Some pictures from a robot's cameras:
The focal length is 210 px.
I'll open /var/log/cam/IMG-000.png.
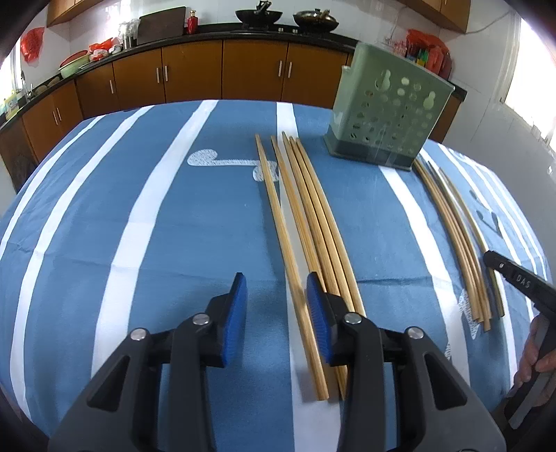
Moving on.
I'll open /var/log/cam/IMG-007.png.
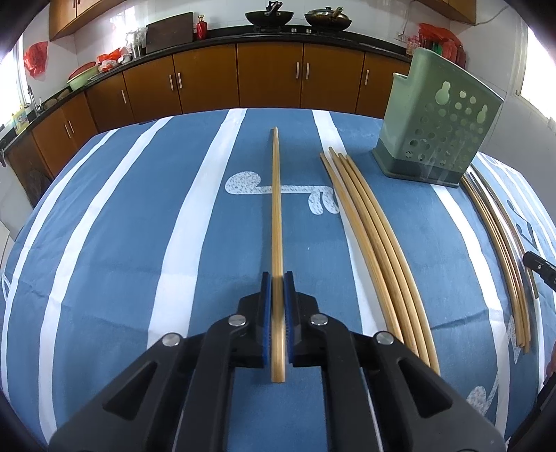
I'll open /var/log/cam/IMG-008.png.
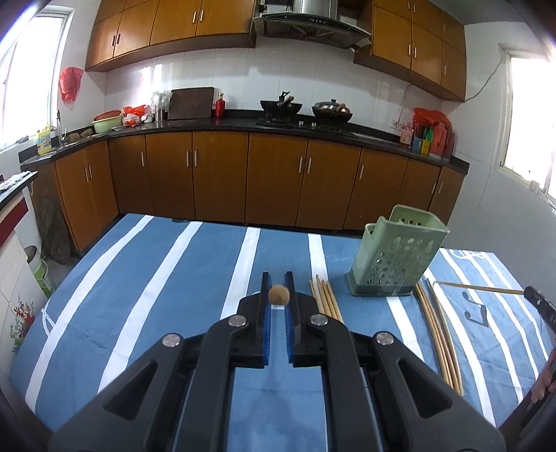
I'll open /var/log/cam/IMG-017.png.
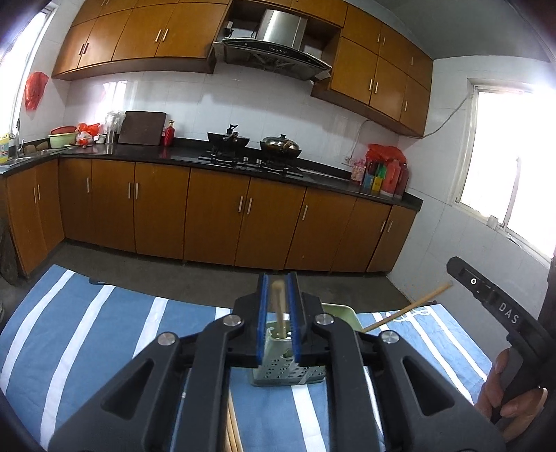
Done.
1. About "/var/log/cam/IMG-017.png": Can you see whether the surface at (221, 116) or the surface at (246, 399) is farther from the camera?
the surface at (221, 116)
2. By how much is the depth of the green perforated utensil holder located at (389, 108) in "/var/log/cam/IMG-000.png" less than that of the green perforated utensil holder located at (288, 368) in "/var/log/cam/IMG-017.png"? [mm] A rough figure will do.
67mm
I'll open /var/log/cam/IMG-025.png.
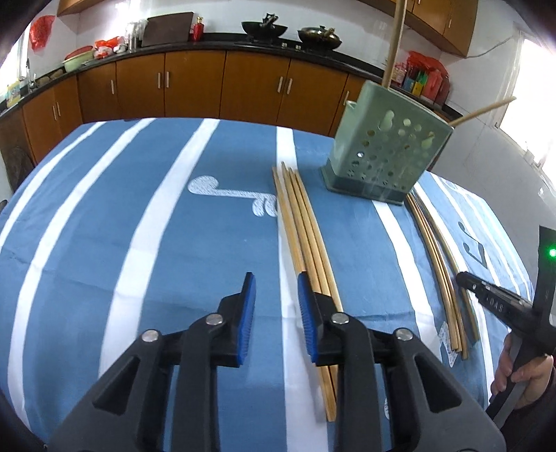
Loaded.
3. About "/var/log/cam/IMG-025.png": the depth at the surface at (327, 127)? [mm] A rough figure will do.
about 1341mm
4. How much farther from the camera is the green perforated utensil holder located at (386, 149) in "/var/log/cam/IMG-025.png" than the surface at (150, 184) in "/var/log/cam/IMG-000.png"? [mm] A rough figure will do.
32mm
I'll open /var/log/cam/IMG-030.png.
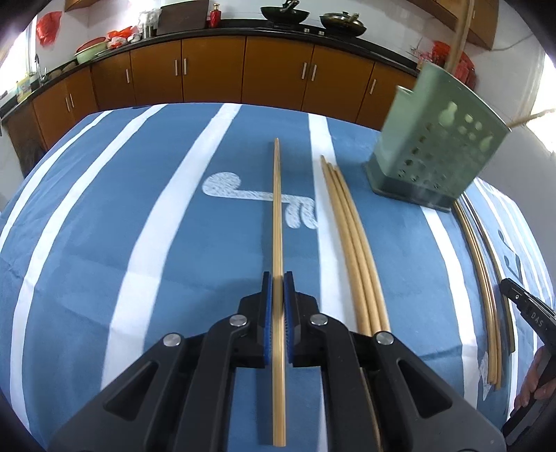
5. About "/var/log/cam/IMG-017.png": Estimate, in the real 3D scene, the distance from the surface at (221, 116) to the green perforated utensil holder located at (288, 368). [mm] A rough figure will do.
about 1806mm
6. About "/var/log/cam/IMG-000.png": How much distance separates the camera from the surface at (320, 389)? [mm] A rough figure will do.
about 92mm
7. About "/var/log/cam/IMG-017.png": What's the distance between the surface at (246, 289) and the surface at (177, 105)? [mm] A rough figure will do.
about 1587mm
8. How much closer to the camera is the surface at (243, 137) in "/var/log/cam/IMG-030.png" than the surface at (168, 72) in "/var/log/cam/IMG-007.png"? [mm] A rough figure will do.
673mm
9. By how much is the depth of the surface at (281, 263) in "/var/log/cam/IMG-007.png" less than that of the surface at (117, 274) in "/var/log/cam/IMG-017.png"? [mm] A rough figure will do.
994mm
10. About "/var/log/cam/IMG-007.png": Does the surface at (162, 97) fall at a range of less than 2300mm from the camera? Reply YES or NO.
YES
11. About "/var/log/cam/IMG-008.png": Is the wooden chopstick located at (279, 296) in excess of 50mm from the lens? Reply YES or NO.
YES
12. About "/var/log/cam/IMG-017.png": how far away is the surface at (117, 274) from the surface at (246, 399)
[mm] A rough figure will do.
about 1371mm
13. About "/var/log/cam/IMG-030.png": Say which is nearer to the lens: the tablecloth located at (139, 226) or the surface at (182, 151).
the tablecloth located at (139, 226)
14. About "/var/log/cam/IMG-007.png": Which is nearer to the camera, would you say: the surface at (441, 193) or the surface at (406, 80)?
the surface at (406, 80)
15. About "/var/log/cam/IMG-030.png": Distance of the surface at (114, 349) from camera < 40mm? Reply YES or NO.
NO
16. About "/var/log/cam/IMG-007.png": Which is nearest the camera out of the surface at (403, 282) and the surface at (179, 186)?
the surface at (403, 282)
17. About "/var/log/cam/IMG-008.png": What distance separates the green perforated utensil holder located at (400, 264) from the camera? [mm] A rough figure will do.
about 288mm
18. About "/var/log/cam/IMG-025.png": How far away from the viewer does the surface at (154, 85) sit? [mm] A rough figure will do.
about 954mm
